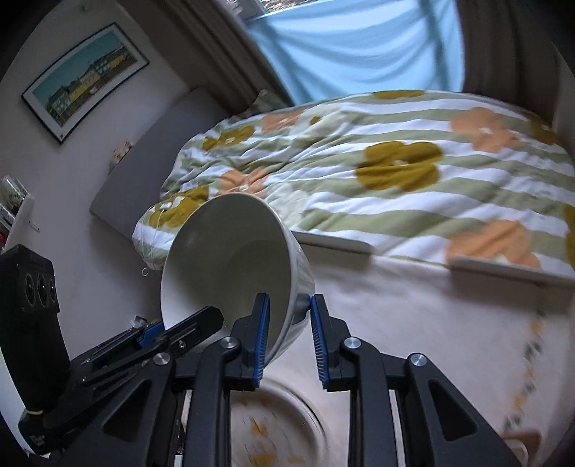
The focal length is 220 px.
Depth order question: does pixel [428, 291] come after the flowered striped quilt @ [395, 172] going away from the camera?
No

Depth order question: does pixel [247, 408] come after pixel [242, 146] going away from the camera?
No

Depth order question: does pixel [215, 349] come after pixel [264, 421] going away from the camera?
No

